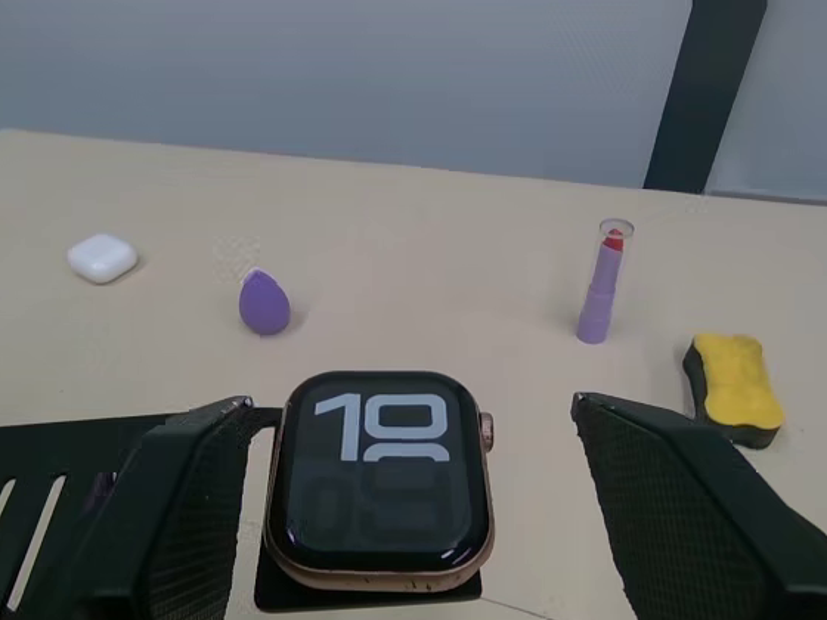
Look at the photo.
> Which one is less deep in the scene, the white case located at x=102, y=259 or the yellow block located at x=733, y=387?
The yellow block.
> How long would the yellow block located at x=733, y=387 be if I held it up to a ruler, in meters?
0.07 meters.
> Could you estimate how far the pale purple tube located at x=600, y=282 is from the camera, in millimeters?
354 millimeters.
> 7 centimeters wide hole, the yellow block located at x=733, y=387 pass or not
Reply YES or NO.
YES.
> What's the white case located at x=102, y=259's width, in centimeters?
5 centimeters.
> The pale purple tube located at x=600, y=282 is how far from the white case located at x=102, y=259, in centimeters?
39 centimeters.
